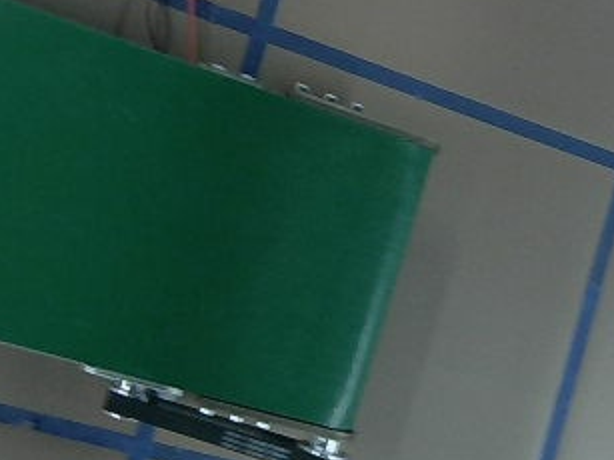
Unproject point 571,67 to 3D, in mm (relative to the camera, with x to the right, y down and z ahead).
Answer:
(159, -99, 553)

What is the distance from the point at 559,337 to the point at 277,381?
0.644 feet

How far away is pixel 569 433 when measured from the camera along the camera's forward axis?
0.56m

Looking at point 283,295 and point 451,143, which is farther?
point 451,143

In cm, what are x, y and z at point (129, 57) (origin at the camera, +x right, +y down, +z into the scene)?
(-8.2, -8.0, 44.5)

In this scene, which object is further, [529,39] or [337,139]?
[529,39]

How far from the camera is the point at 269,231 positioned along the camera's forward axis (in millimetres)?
459

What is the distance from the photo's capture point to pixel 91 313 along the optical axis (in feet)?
1.46

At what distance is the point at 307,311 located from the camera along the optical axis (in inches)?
18.20

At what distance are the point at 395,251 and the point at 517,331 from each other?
0.13 m

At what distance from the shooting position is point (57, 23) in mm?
439

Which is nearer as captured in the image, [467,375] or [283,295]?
[283,295]

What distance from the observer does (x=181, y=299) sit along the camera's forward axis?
0.45 meters

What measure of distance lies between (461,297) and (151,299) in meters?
0.19

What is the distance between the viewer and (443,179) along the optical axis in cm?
54.3

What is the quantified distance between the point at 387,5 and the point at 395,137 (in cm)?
10.7

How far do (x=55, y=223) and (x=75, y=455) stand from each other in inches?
5.87

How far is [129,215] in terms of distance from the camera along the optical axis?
448mm

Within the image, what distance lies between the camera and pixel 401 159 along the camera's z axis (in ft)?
1.53

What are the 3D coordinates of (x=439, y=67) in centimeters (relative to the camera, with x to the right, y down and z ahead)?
(7.7, -9.5, 54.0)

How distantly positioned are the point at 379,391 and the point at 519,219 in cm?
13.3
